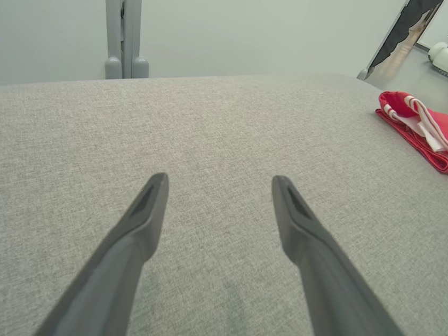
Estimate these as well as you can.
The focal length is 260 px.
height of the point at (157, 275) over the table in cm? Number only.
0.0
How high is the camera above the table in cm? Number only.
14.8
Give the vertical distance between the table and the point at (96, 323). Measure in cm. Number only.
7.9
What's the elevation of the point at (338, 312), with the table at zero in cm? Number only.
9.2
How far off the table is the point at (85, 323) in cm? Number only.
8.0
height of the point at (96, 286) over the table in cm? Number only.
7.9
